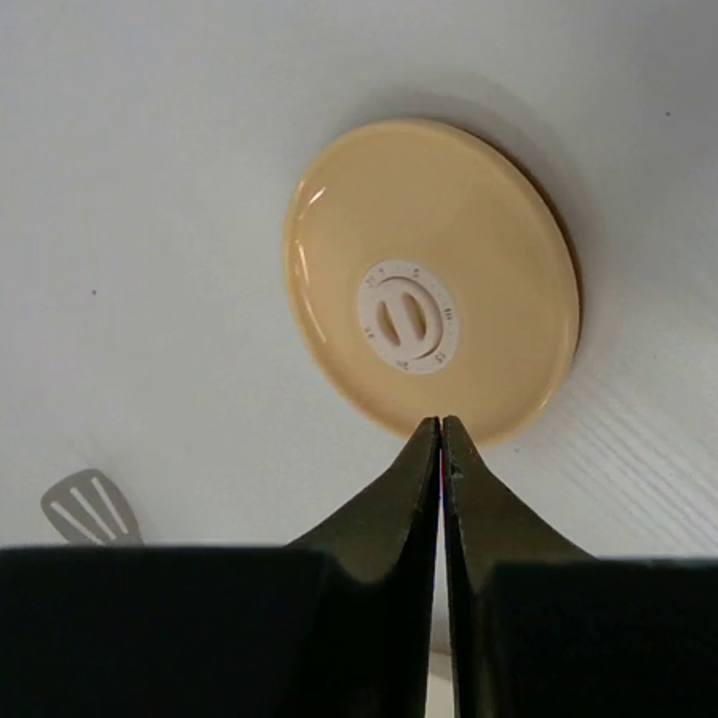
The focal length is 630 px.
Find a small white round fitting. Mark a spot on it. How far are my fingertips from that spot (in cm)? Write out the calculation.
Where the fingertips would meet: at (438, 424), depth: about 14.9 cm
Small white round fitting: at (406, 309), depth: about 22.1 cm
Ahead = object depth - fingertip depth = 22.1 - 14.9 = 7.2 cm
Right of the fingertips: about -1.3 cm
Down from the fingertips: about -3.1 cm
Straight-line distance = sqrt(ahead^2 + right^2 + down^2) = sqrt(7.2^2 + (-1.3)^2 + (-3.1)^2) = 7.9 cm
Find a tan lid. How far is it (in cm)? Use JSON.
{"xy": [434, 293], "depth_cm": 21.4}
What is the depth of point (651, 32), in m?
0.159
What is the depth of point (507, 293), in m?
0.198
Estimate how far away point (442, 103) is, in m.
0.197
